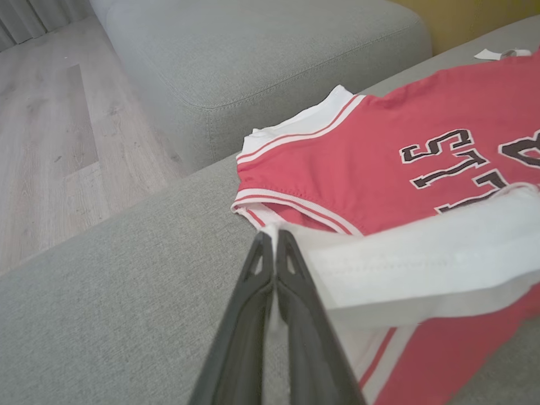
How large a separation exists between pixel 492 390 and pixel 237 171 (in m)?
0.241

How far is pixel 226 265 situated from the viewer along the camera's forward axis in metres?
0.198

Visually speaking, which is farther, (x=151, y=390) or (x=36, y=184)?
(x=36, y=184)

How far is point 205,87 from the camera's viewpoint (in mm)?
471

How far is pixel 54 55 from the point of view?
2015 mm

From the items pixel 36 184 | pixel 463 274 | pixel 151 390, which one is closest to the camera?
pixel 463 274

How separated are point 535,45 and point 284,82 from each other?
346 millimetres

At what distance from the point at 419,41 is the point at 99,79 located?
5.235ft

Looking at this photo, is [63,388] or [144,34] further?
[144,34]

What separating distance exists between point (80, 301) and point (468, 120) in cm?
36.1

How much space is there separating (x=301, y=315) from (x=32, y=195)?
1189 mm

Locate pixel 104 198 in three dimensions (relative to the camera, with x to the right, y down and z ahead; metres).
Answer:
(-0.515, -0.013, 0.856)

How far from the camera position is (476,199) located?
187mm

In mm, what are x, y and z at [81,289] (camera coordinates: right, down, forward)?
(-151, 70, 214)

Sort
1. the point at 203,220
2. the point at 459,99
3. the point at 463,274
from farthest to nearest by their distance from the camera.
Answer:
the point at 459,99
the point at 203,220
the point at 463,274

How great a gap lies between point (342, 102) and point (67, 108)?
1530mm

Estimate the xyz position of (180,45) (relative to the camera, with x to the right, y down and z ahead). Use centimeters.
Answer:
(-18.8, -32.9, 58.3)

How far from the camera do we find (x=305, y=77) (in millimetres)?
479

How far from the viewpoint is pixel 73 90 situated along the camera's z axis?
1.484m

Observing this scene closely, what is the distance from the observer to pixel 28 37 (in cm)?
255.5

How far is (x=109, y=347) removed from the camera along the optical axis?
17.4cm

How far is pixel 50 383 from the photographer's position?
0.167 meters

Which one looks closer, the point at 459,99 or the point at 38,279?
the point at 38,279
